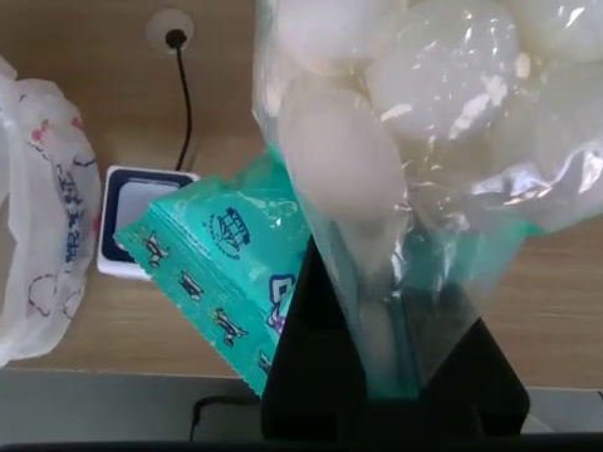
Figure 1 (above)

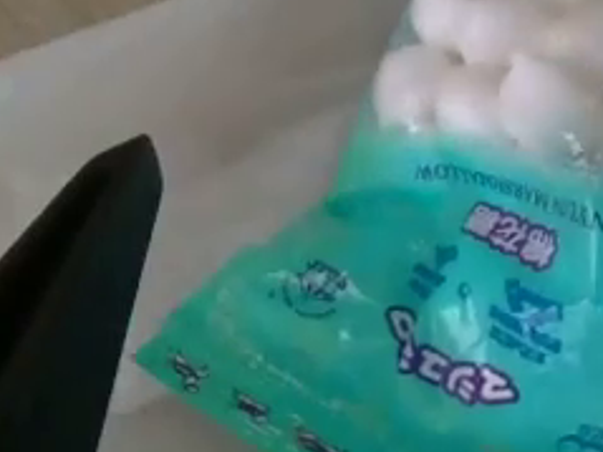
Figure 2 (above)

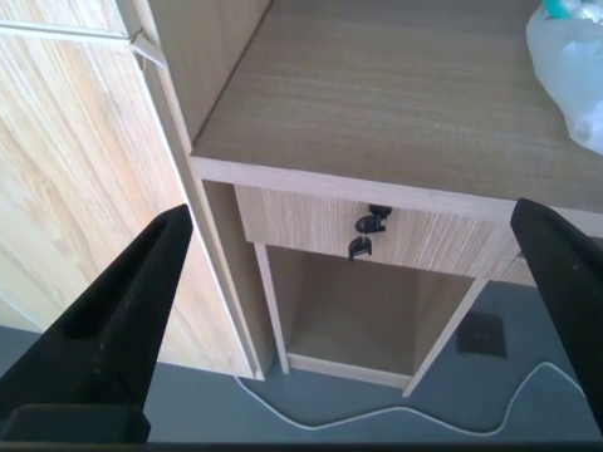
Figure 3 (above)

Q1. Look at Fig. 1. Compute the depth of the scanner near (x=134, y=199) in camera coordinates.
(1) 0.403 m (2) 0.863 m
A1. 1

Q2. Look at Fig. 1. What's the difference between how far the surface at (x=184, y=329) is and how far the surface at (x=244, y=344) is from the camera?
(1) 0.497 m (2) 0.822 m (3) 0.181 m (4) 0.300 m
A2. 4

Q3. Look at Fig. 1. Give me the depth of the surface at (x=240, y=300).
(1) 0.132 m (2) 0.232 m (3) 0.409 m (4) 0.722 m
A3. 1

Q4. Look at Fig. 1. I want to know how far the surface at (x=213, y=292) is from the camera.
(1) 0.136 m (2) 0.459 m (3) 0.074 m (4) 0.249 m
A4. 1

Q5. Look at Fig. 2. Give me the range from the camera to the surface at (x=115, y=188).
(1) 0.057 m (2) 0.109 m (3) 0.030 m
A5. 2

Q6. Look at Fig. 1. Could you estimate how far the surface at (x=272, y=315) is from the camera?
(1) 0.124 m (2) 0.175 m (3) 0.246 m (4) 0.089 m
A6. 1

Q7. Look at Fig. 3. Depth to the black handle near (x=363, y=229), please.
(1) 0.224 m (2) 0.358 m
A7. 2

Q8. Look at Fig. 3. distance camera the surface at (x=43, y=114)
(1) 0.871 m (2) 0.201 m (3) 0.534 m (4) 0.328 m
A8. 4

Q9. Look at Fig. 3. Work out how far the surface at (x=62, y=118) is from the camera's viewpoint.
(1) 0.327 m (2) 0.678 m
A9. 1

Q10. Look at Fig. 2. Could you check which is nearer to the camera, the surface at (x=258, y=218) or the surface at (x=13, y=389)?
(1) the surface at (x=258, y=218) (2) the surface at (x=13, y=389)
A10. 2

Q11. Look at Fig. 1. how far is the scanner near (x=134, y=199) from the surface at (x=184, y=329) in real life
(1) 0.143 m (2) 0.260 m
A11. 1

